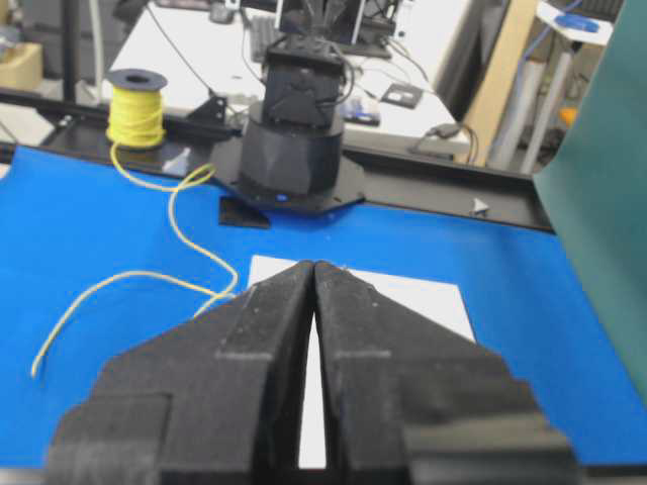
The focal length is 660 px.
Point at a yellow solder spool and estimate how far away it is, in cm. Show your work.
Location: (136, 106)
Edges: (135, 150), (137, 69)
Span in the image = √((137 - 135)² + (150 - 69)²) = 81 px
Physical span ≈ 10.4 cm
Depth = focal length · physical span / span in the image = 660 · 10.4 / 81 = 84.7 cm
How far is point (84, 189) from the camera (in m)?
0.737
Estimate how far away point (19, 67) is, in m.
2.796
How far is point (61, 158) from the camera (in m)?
0.806
